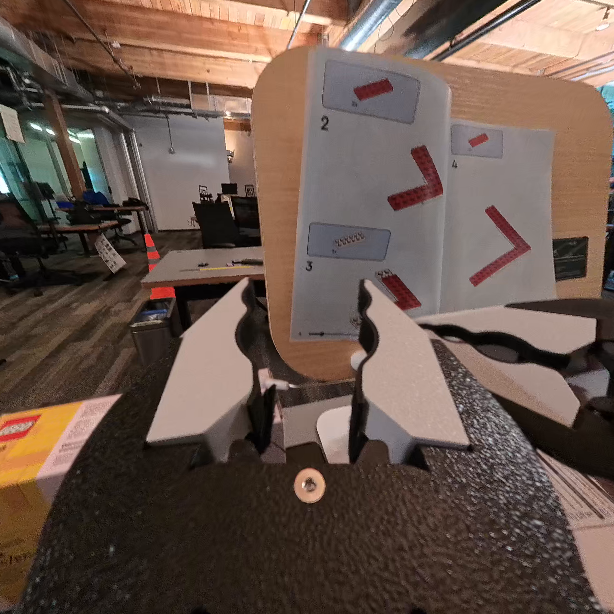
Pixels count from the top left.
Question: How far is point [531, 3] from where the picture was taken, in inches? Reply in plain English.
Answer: I'd say 112.9 inches.

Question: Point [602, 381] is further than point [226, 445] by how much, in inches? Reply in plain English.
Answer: 2.9 inches behind.

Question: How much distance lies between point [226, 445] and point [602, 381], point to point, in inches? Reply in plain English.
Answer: They're about 7.8 inches apart.

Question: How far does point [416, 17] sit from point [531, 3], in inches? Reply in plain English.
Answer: 51.8 inches

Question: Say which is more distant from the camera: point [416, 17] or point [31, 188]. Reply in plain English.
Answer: Point [31, 188] is the more distant one.

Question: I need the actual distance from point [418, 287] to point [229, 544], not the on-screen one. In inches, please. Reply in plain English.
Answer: roughly 7.7 inches

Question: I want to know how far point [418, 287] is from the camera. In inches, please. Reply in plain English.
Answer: Roughly 7.9 inches from the viewpoint.

